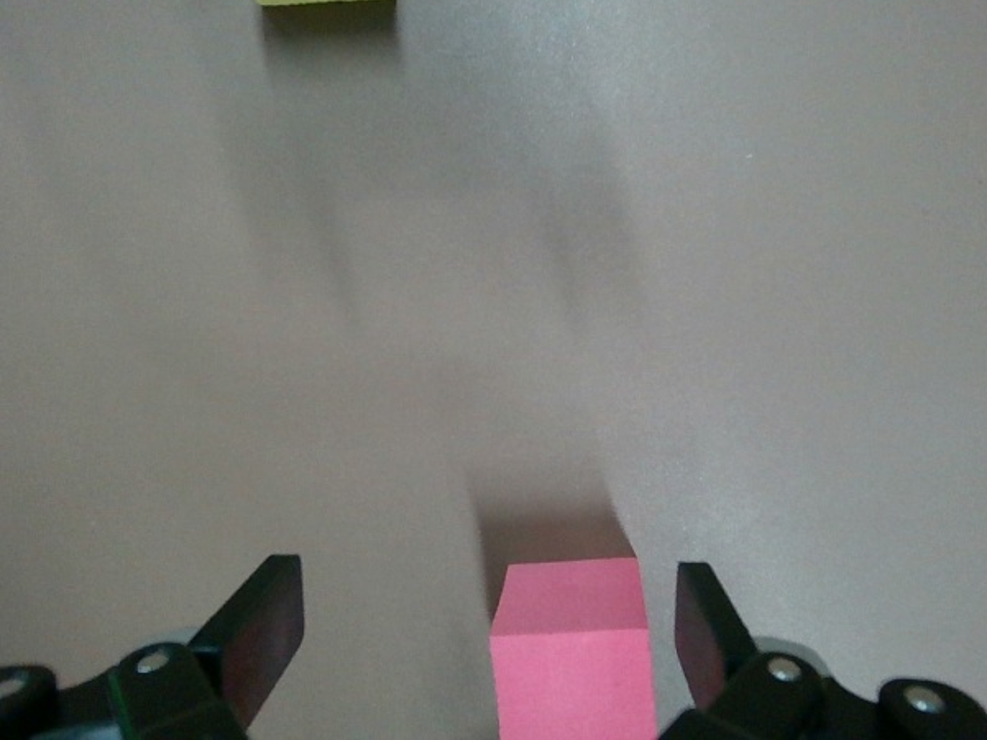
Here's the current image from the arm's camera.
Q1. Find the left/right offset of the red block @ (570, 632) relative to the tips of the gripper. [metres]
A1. right: 0.025

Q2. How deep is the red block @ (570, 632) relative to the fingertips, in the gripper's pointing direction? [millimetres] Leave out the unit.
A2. 67

